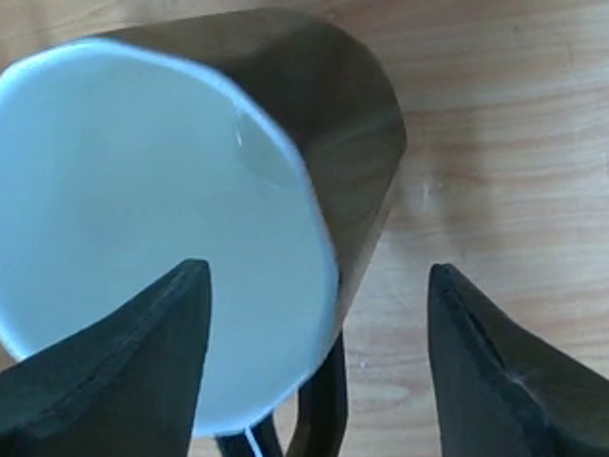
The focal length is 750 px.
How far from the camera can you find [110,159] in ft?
0.606

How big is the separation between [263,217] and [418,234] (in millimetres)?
54

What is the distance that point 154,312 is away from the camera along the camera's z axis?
4.55 inches

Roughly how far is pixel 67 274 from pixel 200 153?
6.4 centimetres

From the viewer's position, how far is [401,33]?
225 millimetres

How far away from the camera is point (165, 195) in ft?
0.684

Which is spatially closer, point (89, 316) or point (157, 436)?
point (157, 436)

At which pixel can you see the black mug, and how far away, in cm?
(154, 220), 20.1 cm

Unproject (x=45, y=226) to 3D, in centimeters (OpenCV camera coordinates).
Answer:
(-5.9, -0.1, 17.2)

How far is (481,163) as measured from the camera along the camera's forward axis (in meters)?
0.232

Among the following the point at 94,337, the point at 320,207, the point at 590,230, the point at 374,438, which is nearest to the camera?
the point at 94,337

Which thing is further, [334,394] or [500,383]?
[334,394]

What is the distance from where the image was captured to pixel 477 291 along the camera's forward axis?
12.6cm

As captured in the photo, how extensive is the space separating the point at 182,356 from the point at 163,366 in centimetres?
1.3

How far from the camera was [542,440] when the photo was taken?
0.065 metres

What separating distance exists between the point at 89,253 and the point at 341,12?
0.107 m

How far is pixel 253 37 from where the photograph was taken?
0.522ft

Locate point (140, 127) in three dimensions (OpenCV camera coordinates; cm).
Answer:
(-4.2, -2.6, 19.3)
